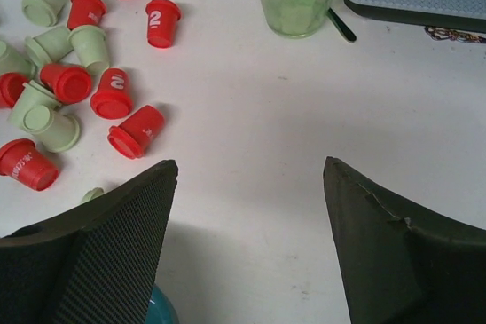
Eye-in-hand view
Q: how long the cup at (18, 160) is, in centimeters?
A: Best guess, 4.8 centimeters.
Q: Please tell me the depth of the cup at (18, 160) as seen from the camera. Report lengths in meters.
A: About 0.286 meters from the camera.
